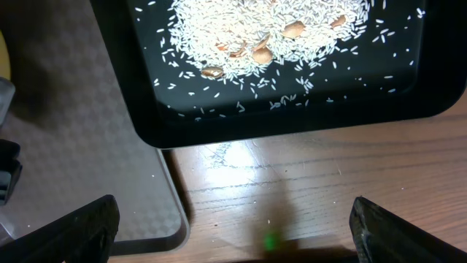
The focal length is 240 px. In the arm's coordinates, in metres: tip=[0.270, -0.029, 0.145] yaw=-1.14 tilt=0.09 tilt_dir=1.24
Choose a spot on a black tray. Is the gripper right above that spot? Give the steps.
Black tray: at (428, 82)
Going straight down, the gripper lands at: (242, 110)
Offset right in the image ≈ 0.161 m
Offset up in the image ≈ 0.034 m
Image right, in the arm's axes = (cos(yaw), sin(yaw)) = (cos(-1.14), sin(-1.14)) = (0.418, -0.909)
Image up, in the arm's axes = (-sin(yaw), cos(yaw)) = (0.909, 0.418)
Move = offset right · image right + offset up · image up = 0.161 · (0.418, -0.909) + 0.034 · (0.909, 0.418) = (0.098, -0.132) m
Target = tip + move = (0.270, -0.029) + (0.098, -0.132) = (0.368, -0.161) m
Distance to move = √(0.098² + (-0.132)²) = 0.164 m
Lined up (within 0.02 m)? 0.164 ≥ 0.02, so no
